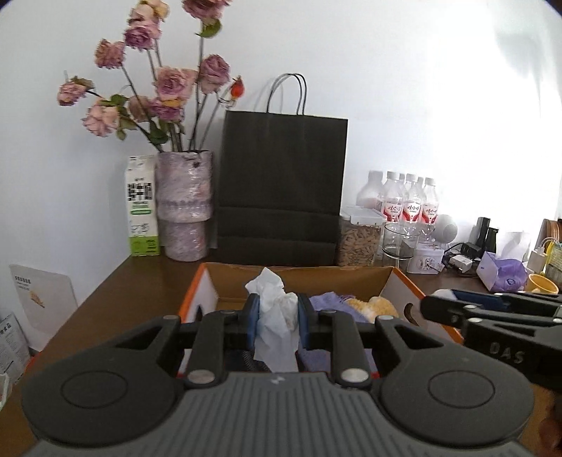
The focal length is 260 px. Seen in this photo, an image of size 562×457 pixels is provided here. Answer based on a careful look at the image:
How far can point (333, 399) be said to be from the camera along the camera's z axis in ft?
0.165

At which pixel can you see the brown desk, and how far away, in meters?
[116,281], 0.449 meters

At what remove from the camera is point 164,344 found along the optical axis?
7.2cm

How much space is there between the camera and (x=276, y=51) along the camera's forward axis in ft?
1.720

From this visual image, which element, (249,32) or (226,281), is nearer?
(226,281)

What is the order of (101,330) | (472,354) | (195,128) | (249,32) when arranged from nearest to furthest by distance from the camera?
1. (472,354)
2. (101,330)
3. (195,128)
4. (249,32)

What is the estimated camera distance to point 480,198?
0.671 meters

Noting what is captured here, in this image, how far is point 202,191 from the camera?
52.7 centimetres

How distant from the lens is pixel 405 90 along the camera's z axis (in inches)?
22.18

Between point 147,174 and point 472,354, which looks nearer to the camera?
point 472,354

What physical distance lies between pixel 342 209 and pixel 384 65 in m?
0.408

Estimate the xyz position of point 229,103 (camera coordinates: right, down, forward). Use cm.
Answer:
(-7.8, -20.9, 37.4)

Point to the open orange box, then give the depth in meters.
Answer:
[397,281], 0.411 meters

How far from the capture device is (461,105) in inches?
22.60

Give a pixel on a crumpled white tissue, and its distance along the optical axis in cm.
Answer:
(276, 313), 13.0 cm

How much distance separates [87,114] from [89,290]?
2.041 feet

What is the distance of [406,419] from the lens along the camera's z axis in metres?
0.040

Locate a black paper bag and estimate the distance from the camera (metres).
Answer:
[281, 190], 0.532 metres

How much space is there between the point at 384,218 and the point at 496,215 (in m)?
0.554

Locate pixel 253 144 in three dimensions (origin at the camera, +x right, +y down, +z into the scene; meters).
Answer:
(-0.052, -0.183, 0.506)

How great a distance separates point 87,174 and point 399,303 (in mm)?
826
